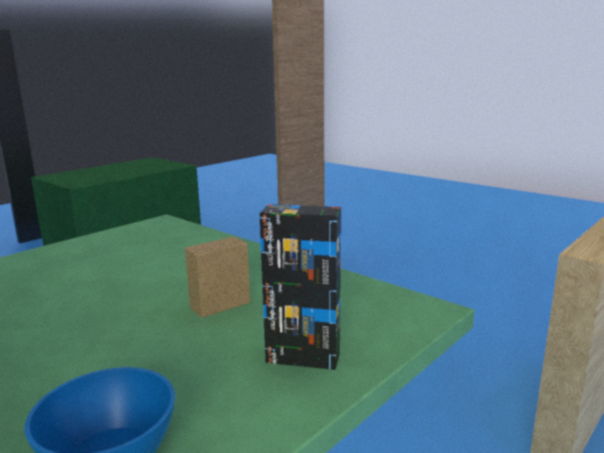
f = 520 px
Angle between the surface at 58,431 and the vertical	26°
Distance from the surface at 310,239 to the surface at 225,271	20 centimetres
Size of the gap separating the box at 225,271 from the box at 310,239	12 centimetres
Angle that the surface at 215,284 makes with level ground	90°
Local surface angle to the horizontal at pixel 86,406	65°
